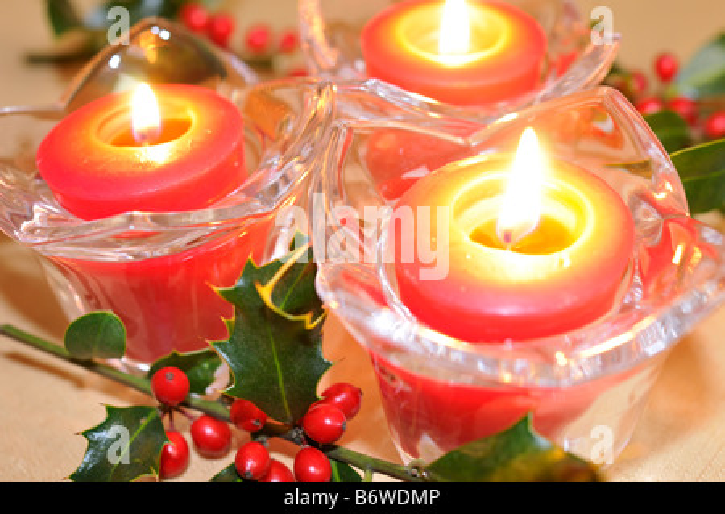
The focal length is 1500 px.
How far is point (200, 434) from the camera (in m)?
0.33
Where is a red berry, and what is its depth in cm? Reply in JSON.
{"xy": [174, 456], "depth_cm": 32.3}
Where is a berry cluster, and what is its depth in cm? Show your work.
Location: (252, 422)
Opposite edges: (168, 429), (340, 435)
Apparent span = √((340 - 168)² + (435 - 429)²) = 172 px
Real span ≈ 3.7 cm
Depth = focal length · real span / apparent span = 1500 · 3.7 / 172 = 32.3 cm
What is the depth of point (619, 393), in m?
0.30
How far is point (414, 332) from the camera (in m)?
0.29
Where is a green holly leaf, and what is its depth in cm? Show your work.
Location: (276, 337)
Opposite edges: (274, 418), (279, 260)
Apparent span = √((279 - 274)² + (418 - 260)²) = 158 px
Real span ≈ 3.3 cm
Depth = focal length · real span / apparent span = 1500 · 3.3 / 158 = 31.3 cm
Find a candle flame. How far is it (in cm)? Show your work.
Location: (522, 192)
Opposite edges: (513, 244), (534, 131)
Apparent span = √((534 - 513)² + (244 - 131)²) = 115 px
Real span ≈ 2.4 cm
Depth = focal length · real span / apparent span = 1500 · 2.4 / 115 = 31.3 cm
